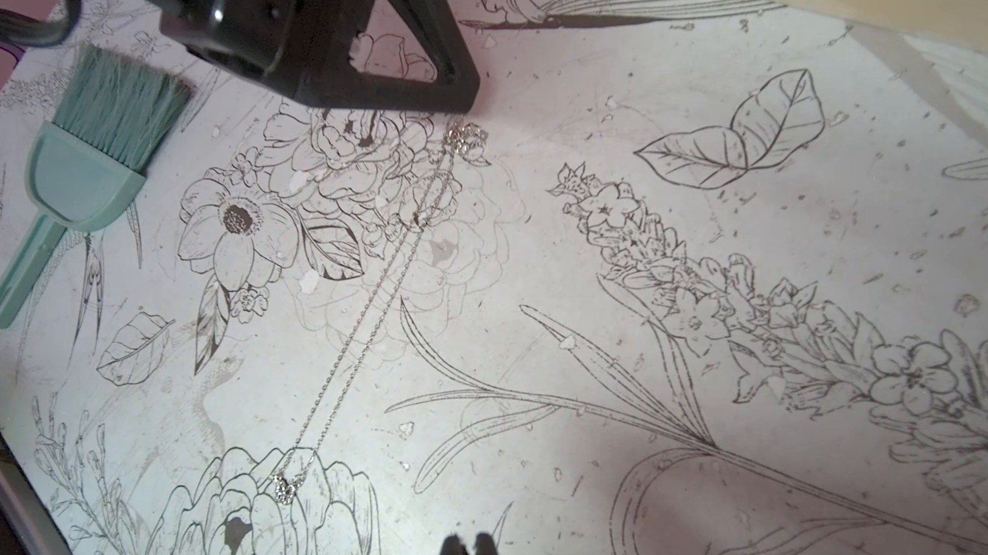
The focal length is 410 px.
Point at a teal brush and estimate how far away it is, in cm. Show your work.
Position in the image: (82, 158)
Edges: (1, 328), (140, 63)
Size in pixels = sqrt((140 - 1)^2 + (328 - 63)^2) = 299 px
True size ≈ 18.9 cm
Depth = focal length * true size / size in pixels = 410 * 18.9 / 299 = 25.9 cm
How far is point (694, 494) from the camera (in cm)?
13.9
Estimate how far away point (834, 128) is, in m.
0.150
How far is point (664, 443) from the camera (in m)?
0.145
